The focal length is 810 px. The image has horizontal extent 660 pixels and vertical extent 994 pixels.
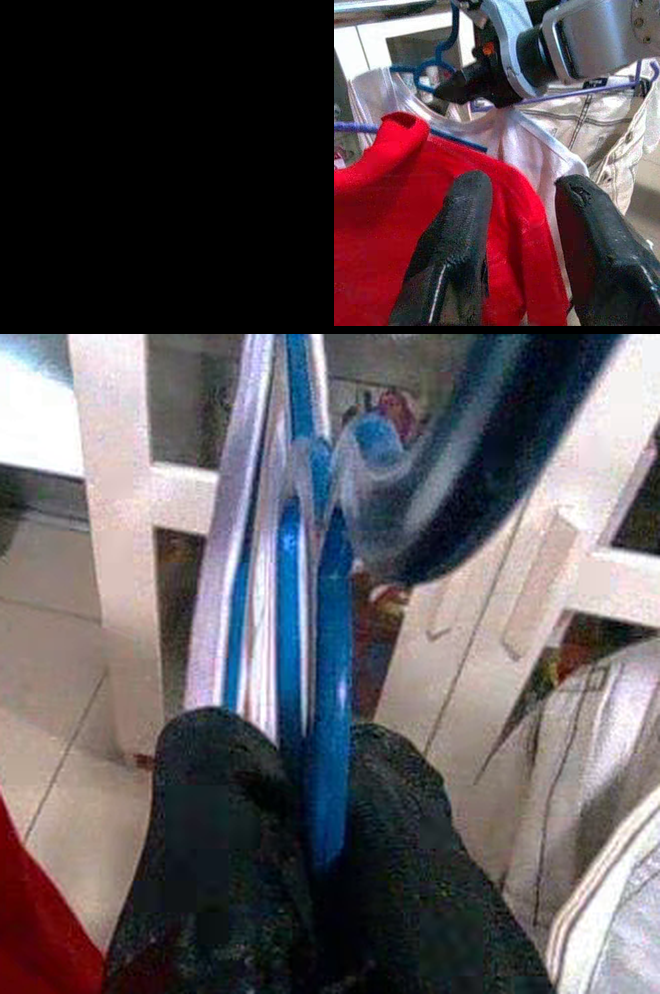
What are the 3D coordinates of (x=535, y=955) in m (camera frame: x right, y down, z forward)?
(0.016, 0.023, 0.066)

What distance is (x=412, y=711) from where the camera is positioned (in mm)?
864

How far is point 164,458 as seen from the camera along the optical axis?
74.0cm

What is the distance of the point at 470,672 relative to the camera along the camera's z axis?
2.636ft

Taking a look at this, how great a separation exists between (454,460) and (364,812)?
0.04m

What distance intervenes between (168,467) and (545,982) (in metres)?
0.72

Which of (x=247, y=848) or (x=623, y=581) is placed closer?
(x=247, y=848)

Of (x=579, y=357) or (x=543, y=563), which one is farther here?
(x=543, y=563)

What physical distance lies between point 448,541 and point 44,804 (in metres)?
1.11

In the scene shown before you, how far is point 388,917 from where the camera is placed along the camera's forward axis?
0.06 metres

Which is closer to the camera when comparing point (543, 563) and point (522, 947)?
point (522, 947)

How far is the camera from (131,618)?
86.5 cm

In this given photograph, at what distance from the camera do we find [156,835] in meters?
0.07

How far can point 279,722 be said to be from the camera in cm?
8.4

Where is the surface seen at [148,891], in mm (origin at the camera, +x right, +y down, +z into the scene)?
(-15, 18, 63)

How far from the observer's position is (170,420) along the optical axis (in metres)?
0.73

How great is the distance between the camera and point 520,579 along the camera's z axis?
712 millimetres

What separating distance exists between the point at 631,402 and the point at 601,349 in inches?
25.05

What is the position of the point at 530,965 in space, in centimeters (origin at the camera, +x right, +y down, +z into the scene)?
(1.5, 2.3, 6.4)
